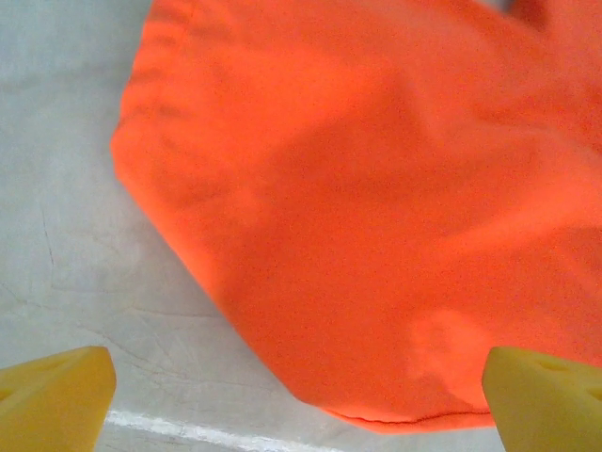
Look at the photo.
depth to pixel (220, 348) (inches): 8.2
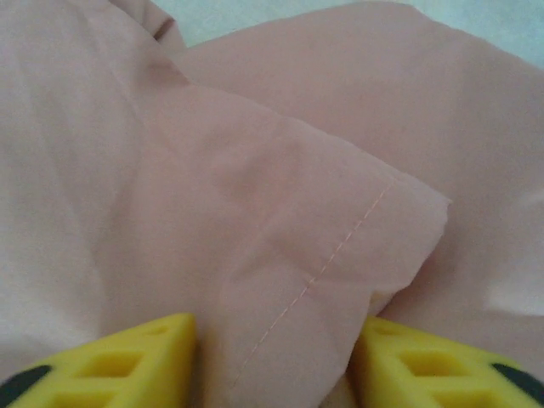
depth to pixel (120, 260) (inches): 4.3
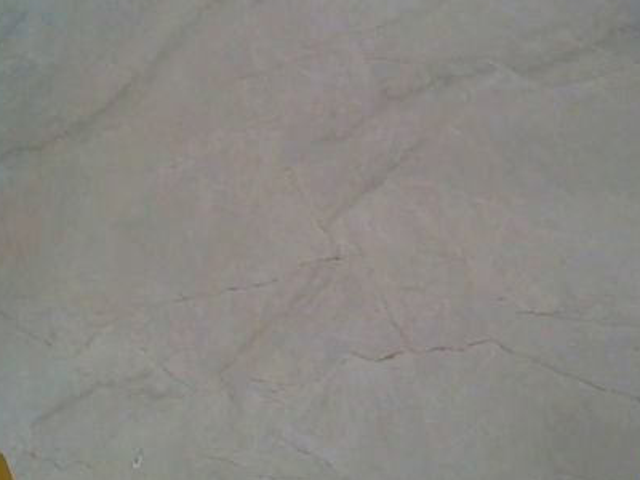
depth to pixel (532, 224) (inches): 10.2
